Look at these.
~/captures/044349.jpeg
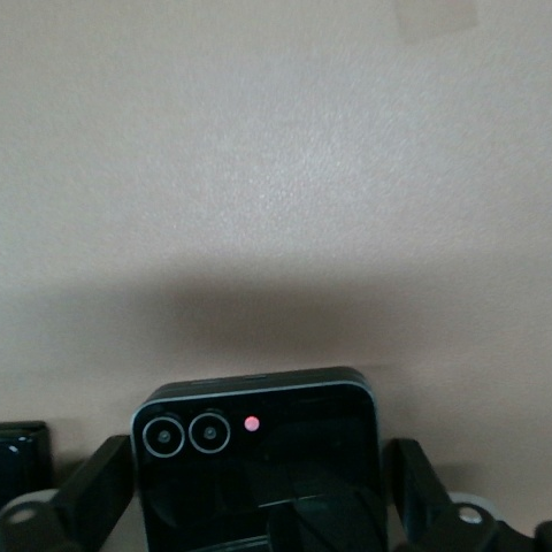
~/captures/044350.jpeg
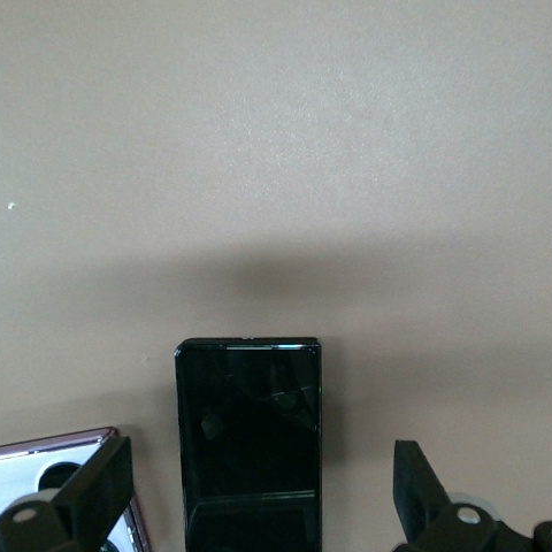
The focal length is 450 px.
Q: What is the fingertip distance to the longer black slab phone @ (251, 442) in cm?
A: ~5.8 cm
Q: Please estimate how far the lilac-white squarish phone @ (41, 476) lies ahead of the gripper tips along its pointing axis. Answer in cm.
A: ~5.1 cm
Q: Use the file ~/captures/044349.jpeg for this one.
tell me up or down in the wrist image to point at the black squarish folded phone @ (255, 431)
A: up
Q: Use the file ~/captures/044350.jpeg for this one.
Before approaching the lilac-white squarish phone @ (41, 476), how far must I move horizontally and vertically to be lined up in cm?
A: 11.4 cm left / 3.9 cm down
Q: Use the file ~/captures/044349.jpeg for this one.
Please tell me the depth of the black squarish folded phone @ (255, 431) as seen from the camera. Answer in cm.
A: ~12.4 cm
